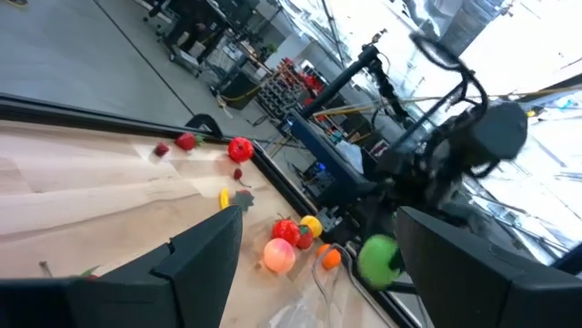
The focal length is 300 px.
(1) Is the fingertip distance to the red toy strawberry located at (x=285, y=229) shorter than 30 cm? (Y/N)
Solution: N
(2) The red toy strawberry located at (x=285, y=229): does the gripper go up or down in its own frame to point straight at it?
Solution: down
